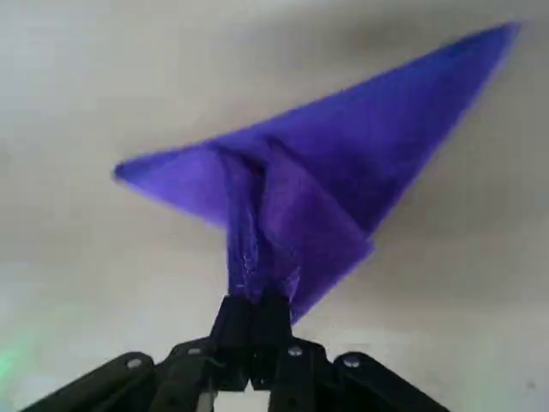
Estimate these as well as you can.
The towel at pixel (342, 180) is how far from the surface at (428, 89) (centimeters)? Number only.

7.6

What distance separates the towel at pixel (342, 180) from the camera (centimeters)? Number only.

22.9

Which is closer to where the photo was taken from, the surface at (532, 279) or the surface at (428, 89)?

surface at (428, 89)

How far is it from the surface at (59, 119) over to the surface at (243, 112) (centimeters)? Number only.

15.3

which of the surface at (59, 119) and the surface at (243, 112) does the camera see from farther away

surface at (59, 119)

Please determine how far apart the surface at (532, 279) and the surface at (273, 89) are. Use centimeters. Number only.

23.5

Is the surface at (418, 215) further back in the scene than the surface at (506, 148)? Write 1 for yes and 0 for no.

1

